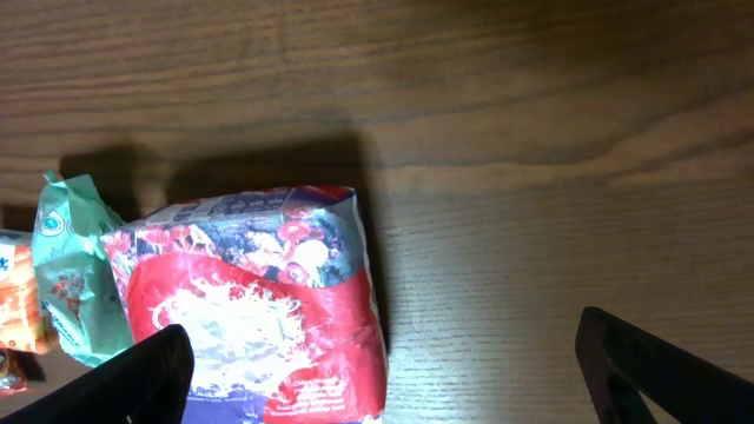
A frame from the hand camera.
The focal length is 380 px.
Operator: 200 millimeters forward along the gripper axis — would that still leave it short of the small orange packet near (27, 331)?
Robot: no
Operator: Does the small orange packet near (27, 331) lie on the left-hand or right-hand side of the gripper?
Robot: left
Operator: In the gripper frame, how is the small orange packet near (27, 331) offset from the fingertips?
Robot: left by 218 millimeters; down by 97 millimeters; forward by 112 millimeters
